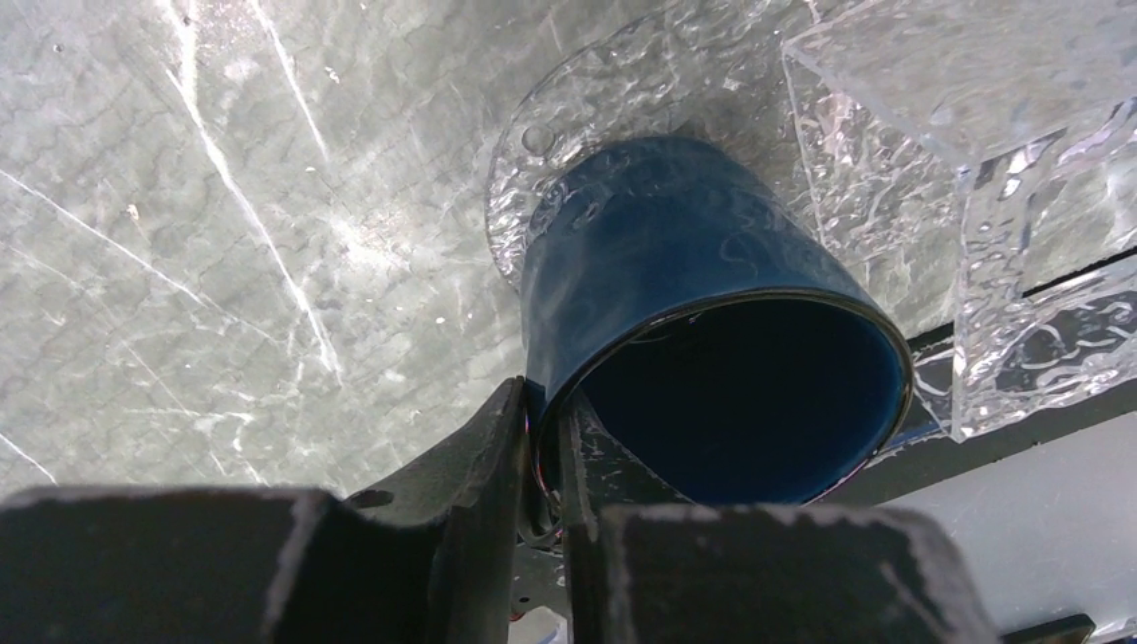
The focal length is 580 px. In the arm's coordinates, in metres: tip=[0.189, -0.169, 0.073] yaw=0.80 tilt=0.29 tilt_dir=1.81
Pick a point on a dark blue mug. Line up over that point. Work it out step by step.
Dark blue mug: at (728, 348)
Going straight down, the gripper lands at: (527, 300)
Gap right in the picture ≈ 0.065 m
Gap up in the picture ≈ -0.019 m
Picture right, in the arm's axes = (cos(yaw), sin(yaw)) = (cos(0.80), sin(0.80)) = (0.697, 0.717)
Picture up, in the arm's axes = (-sin(yaw), cos(yaw)) = (-0.717, 0.697)
Move = gap right × picture right + gap up × picture up = 0.065 × (0.697, 0.717) + (-0.019) × (-0.717, 0.697) = (0.059, 0.033) m
Goal = tip + move = (0.189, -0.169) + (0.059, 0.033) = (0.248, -0.136) m
Distance to move = √(0.059² + 0.033²) = 0.068 m
Lined up before the move (within 0.02 m)? 0.068 ≥ 0.02, so no
